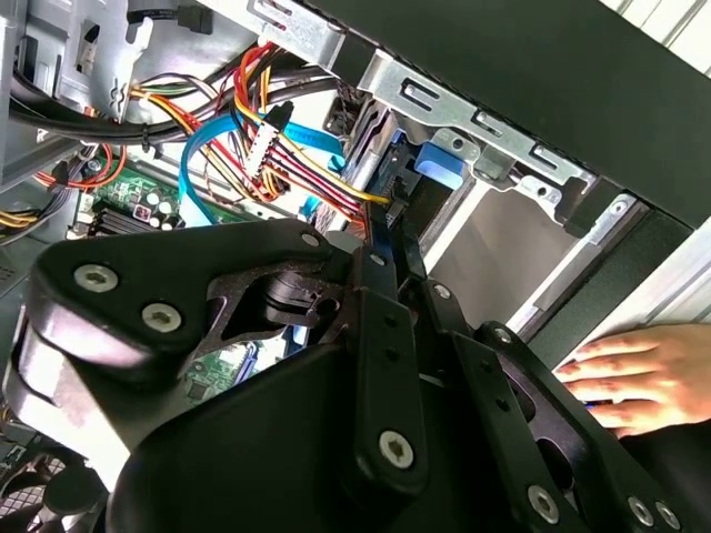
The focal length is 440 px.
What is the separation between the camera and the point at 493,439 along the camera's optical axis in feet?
0.247

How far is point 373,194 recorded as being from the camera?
0.163 m

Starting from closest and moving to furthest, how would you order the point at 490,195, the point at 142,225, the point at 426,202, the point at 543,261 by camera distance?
the point at 426,202
the point at 543,261
the point at 490,195
the point at 142,225

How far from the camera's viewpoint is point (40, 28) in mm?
255

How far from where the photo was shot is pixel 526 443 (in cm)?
7.8

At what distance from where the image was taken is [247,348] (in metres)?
0.379

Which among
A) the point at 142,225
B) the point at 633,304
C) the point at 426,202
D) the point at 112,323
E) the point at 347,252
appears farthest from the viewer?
the point at 633,304

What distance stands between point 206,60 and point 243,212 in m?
0.103

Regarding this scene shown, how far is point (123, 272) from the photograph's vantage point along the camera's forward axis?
0.073 meters

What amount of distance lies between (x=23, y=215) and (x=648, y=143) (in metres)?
0.335

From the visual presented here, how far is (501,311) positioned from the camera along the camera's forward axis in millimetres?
219

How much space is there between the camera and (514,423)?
8.1 cm

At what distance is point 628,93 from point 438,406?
105mm

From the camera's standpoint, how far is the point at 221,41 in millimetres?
269

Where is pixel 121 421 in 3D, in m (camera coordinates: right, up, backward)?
(-0.034, -0.023, -0.064)

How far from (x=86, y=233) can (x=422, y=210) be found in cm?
25.6

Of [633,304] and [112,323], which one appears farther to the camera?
[633,304]

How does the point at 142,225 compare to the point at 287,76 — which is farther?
the point at 142,225

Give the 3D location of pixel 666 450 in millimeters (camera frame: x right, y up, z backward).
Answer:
(345, -206, -481)

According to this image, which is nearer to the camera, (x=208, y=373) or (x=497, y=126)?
(x=497, y=126)

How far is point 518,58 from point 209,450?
121 mm

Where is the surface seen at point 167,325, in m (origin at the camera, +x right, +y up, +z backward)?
(-0.029, -0.010, -0.068)
